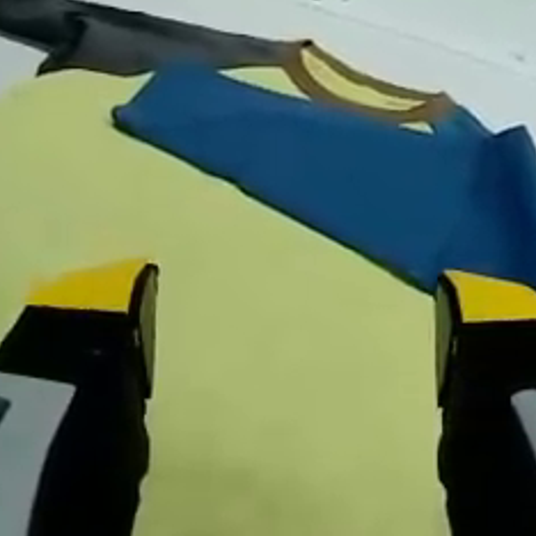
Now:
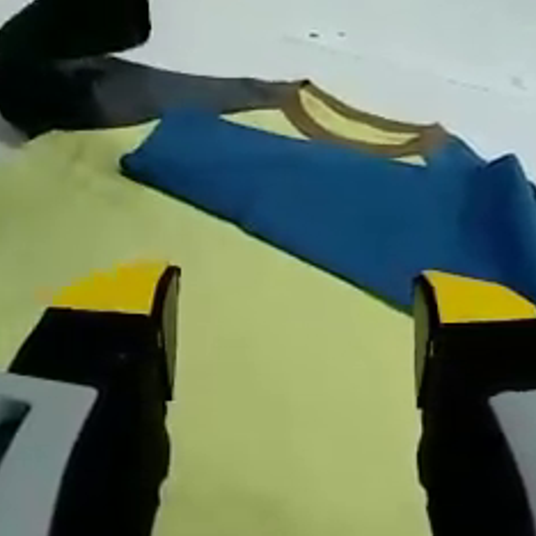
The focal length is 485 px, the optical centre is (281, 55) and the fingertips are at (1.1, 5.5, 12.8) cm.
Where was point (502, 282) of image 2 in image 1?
[522, 278]
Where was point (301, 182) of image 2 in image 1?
[302, 143]
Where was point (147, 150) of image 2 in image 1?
[140, 102]
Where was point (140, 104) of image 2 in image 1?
[135, 54]
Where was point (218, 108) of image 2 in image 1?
[216, 63]
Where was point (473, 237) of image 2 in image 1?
[482, 210]
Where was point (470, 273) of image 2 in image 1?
[490, 268]
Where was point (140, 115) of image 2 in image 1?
[135, 66]
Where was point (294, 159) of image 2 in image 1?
[295, 119]
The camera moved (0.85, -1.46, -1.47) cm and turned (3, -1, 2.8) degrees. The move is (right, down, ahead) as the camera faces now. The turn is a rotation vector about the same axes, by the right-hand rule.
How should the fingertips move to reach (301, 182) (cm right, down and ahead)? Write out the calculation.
Match in image 1: (302, 143)
Lens distortion: too large to triangulate
Depth ≈ 30.4 cm
Right of the camera ≈ 1.3 cm
Down from the camera ≈ 8.2 cm
Offset = (right, down, depth) − fingertips = (1.3, 8.2, 30.4) − (1.1, 5.5, 12.8) = (0.2, 2.7, 17.6) cm
Between the fingers? no
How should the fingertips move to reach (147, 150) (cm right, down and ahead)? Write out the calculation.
Match in image 1: (140, 102)
Lens distortion: too large to triangulate
Depth ≈ 31.9 cm
Right of the camera ≈ -9.1 cm
Down from the camera ≈ 6.5 cm
Offset = (right, down, depth) − fingertips = (-9.1, 6.5, 31.9) − (1.1, 5.5, 12.8) = (-10.2, 1.0, 19.1) cm
Between the fingers? no
